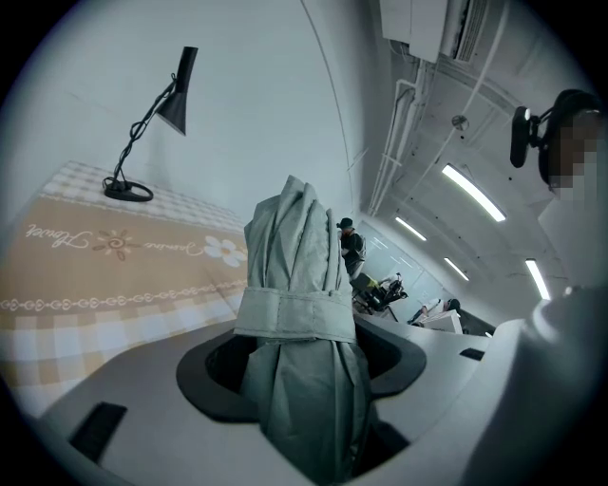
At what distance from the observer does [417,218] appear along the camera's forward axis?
3.97 m

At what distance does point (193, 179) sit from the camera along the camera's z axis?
2.253 feet

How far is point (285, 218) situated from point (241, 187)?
3.597 ft

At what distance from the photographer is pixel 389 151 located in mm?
1872

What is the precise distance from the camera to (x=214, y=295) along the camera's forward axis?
12.04 inches

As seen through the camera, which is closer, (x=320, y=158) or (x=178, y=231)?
(x=178, y=231)

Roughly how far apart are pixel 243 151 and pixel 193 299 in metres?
0.96

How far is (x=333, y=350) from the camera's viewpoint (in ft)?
0.23

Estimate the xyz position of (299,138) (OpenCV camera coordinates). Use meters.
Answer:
(-0.033, -0.951, 1.101)

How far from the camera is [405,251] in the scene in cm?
437.4

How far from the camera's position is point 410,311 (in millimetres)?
4103

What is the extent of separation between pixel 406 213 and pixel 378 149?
8.289 feet

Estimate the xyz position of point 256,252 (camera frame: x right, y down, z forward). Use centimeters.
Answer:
(-3.3, 0.6, 9.8)

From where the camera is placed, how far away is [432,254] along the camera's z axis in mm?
4011

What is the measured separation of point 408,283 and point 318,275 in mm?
5744

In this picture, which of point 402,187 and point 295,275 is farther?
point 402,187

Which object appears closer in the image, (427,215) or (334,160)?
(334,160)

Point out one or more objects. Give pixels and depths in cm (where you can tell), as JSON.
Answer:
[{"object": "umbrella", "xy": [299, 275], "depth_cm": 9.0}, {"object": "lamp", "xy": [178, 109]}]
